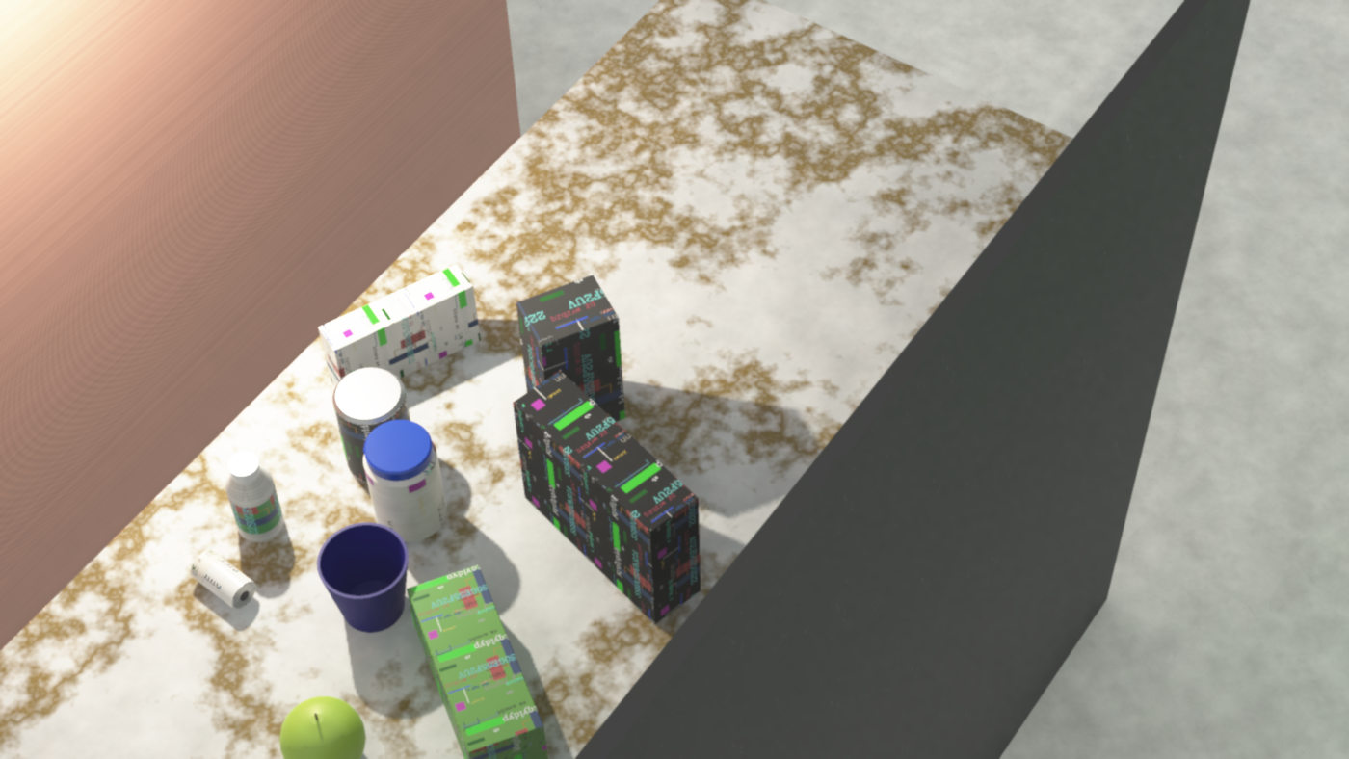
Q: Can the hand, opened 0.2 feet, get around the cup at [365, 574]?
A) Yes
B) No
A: B) No
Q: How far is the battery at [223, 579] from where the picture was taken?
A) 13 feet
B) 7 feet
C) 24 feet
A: B) 7 feet
